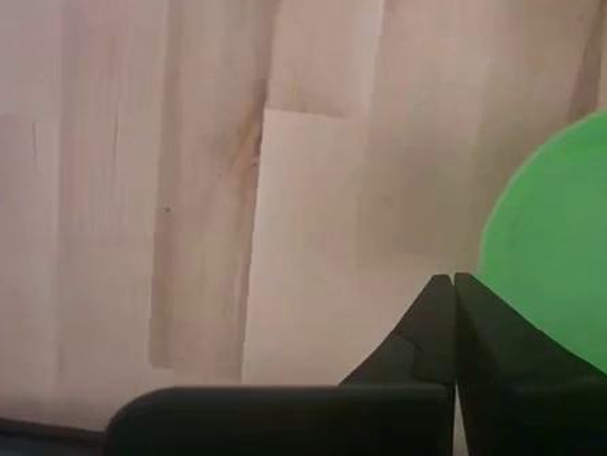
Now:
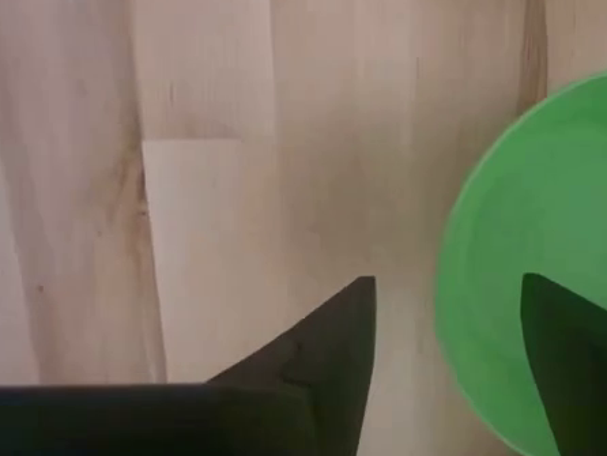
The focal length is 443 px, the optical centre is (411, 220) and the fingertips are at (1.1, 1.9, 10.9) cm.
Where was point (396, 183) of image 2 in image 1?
[457, 172]
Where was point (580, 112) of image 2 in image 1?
out of view
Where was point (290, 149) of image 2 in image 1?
[378, 133]
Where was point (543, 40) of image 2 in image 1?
[596, 73]
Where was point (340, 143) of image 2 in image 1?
[418, 134]
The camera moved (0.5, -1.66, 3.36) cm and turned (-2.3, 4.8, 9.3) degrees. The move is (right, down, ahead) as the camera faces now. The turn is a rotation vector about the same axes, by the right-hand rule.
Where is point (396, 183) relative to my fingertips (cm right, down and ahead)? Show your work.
Same point in image 1: (457, 172)
Lens distortion: small
Corrected for the turn = (457, 172) rotated by (2.3, -4.8, -9.3) degrees = (410, 150)
Shift in y = 150 - 183 = -33 px
Pixels from centre = 150 - 220 = -70 px
Depth = (focal length * move down - pixels from centre * move ahead) / shift = (443 * (-1.66) - (-70) * 3.36) / (-33) = (-735.38 - (-235.2)) / (-33) = -500.18 / (-33) = 15.2 cm
Right of the camera = (x - centre x) * depth / focal length = (396 - 411) * 15.2 / 443 = -0.5 cm
Down from the camera = (y - centre y) * depth / focal length = (183 - 220) * 15.2 / 443 = -1.3 cm
From the fingertips = (right, down, depth) - fingertips = (-0.5, -1.3, 15.2) - (1.1, 1.9, 10.9) = (-1.6, -3.2, 4.3) cm
Between the fingers? no
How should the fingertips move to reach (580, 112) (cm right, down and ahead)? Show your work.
Same point in image 1: out of view, so can't triangulate
Depth by eye: about 14.3 cm
Right of the camera = (x - centre x) * depth / focal length = (580 - 411) * 14.3 / 443 = 5.5 cm
Down from the camera = (y - centre y) * depth / focal length = (112 - 220) * 14.3 / 443 = -3.5 cm
From the fingertips = (right, down, depth) - fingertips = (5.5, -3.5, 14.3) - (1.1, 1.9, 10.9) = (4.4, -5.4, 3.4) cm
Between the fingers? no
